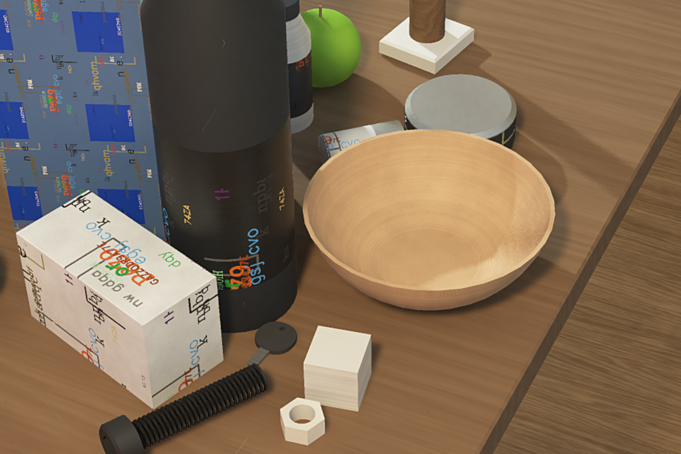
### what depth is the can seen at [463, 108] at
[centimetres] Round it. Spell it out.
One hundred twenty-five centimetres

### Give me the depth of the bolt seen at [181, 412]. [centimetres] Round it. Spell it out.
One hundred three centimetres

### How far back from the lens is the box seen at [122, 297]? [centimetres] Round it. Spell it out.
One hundred three centimetres

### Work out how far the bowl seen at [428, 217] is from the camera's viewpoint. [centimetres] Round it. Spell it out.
One hundred twenty centimetres

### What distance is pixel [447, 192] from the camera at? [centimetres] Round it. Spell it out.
One hundred twenty centimetres

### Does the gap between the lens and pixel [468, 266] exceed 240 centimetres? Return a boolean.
False

